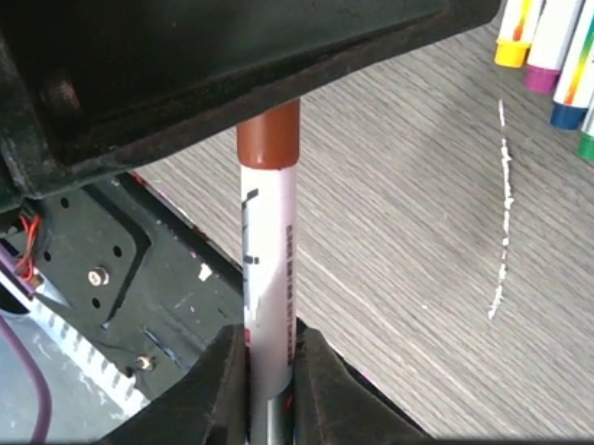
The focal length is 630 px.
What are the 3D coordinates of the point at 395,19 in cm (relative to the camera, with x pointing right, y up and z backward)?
(1.5, 3.1, -9.9)

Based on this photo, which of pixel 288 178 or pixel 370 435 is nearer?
pixel 370 435

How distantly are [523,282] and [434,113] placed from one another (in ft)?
0.226

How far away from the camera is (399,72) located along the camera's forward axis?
0.227m

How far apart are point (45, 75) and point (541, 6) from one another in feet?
0.531

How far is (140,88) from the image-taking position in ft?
0.273

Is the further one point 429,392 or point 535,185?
point 429,392

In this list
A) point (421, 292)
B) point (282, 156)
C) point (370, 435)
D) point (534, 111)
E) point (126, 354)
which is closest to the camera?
point (370, 435)

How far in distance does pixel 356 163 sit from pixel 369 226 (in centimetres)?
2.5

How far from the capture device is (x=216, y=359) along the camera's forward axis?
116 millimetres

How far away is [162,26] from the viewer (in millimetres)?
83

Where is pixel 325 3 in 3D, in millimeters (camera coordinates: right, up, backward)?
(4, 32, -93)

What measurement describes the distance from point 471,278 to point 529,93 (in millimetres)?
69

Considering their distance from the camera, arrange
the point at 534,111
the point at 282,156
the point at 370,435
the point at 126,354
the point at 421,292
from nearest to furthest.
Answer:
the point at 370,435
the point at 282,156
the point at 534,111
the point at 421,292
the point at 126,354

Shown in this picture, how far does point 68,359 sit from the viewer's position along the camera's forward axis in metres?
0.376

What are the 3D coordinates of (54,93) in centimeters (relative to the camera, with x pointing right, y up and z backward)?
(-2.8, 1.5, -7.3)

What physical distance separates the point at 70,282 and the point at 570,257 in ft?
0.834

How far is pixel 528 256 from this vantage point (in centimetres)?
22.3

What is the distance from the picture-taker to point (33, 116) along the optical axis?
2.65 inches

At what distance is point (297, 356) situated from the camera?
0.127 meters

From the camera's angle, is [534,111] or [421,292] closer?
[534,111]

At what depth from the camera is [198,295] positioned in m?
0.307

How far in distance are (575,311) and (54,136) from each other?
0.651 ft
